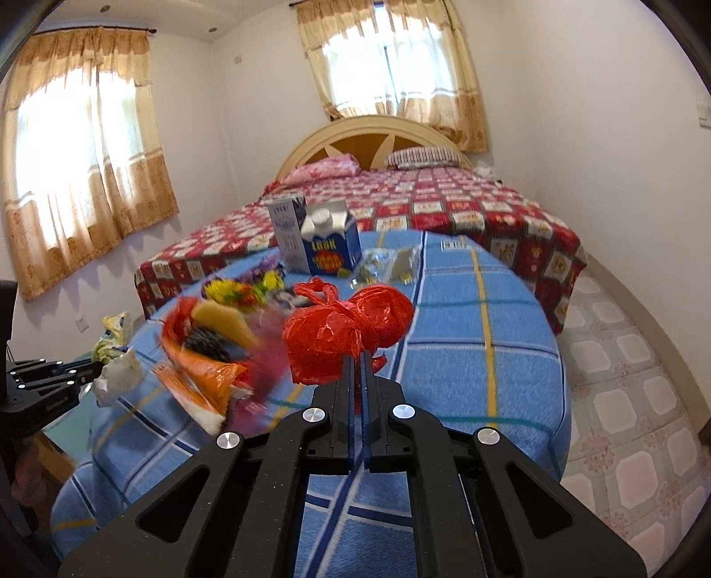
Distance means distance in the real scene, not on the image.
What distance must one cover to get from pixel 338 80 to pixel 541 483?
9.616 ft

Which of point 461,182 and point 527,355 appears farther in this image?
point 461,182

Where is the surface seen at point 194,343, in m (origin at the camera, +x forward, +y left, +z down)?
(0.221, 0.144, 0.047)

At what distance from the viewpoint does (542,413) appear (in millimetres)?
144

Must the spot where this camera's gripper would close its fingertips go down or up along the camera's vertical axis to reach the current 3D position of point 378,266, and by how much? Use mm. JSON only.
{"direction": "up", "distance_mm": 75}

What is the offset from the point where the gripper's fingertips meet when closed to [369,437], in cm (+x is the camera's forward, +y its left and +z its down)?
(-5.9, -0.4, 0.5)

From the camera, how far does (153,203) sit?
1.72 metres

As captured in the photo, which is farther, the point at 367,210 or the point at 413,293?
the point at 367,210

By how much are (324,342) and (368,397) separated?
4.9cm

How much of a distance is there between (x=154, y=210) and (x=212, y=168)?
93.2 cm

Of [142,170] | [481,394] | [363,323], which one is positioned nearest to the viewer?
[363,323]

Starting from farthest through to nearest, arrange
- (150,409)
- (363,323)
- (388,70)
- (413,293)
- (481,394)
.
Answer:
(388,70), (413,293), (150,409), (481,394), (363,323)

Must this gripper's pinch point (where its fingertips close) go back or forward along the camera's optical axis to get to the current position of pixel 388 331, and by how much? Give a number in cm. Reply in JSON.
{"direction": "forward", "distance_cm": 2.2}

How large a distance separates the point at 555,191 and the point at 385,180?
4.985ft

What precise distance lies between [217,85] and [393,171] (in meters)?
2.39

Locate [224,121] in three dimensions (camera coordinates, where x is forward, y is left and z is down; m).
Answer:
(2.446, 1.442, -1.941)

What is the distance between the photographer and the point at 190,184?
7.094 feet

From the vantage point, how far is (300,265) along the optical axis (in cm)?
46.3

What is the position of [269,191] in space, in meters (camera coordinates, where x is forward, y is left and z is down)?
(2.235, 0.715, -0.882)

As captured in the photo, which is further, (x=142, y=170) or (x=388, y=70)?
(x=388, y=70)

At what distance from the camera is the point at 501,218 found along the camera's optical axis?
57.9 cm

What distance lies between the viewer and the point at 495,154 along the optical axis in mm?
2091

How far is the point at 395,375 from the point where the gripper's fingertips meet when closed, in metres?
0.10

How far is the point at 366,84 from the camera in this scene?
6.773ft

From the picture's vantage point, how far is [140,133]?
56.69 inches

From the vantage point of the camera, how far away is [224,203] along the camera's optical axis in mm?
2645

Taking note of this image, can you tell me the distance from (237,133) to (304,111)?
2.702 feet
